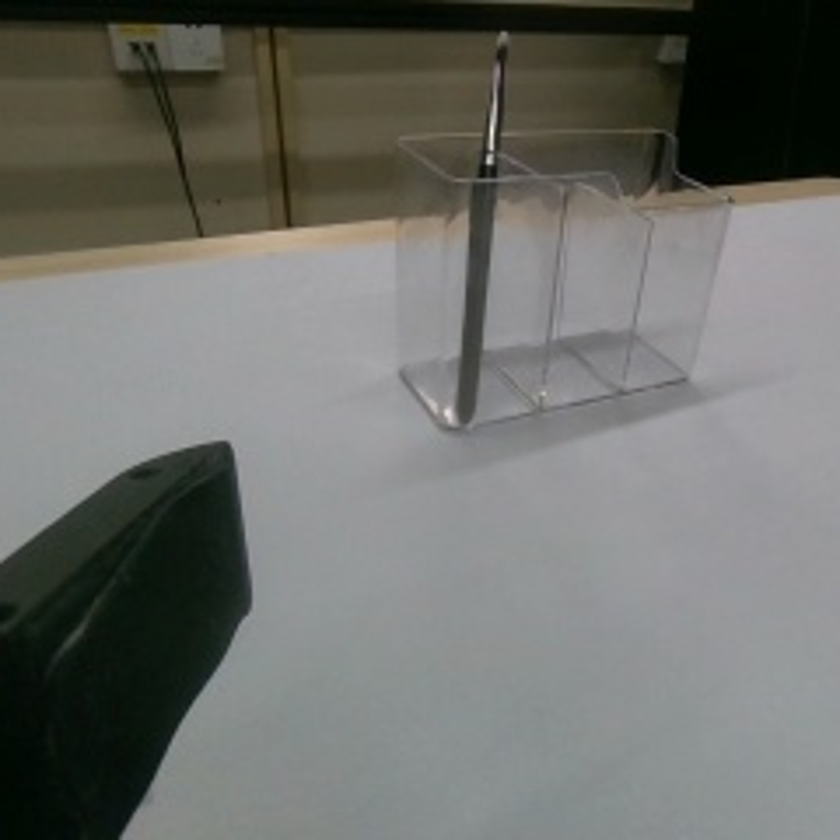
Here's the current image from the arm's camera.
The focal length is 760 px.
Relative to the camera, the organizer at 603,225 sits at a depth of 28.2 centimetres.
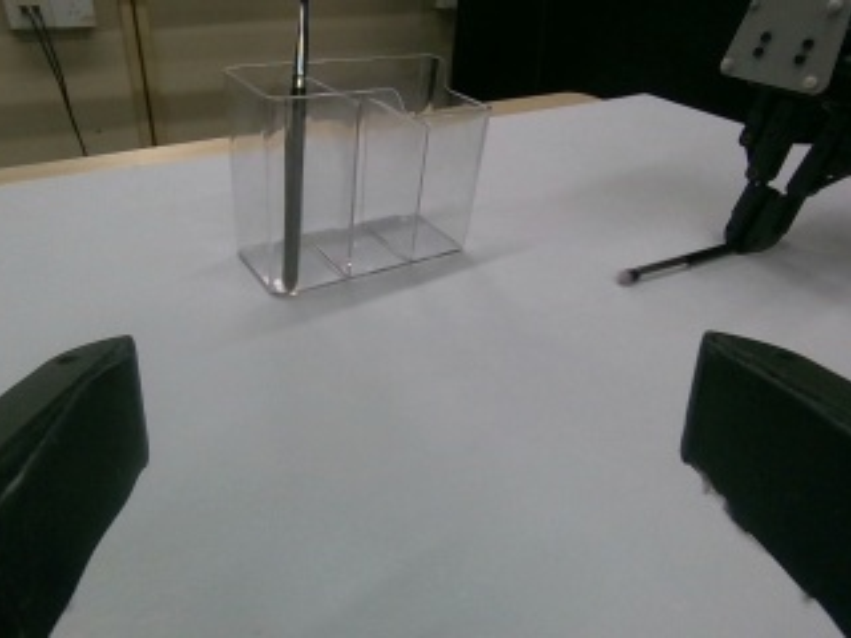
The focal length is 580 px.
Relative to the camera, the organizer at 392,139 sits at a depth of 27.7 centimetres.
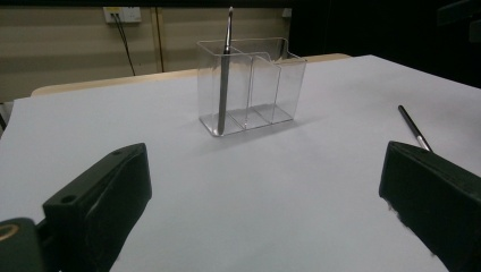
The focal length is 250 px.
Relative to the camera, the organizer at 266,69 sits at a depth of 28.2 centimetres.
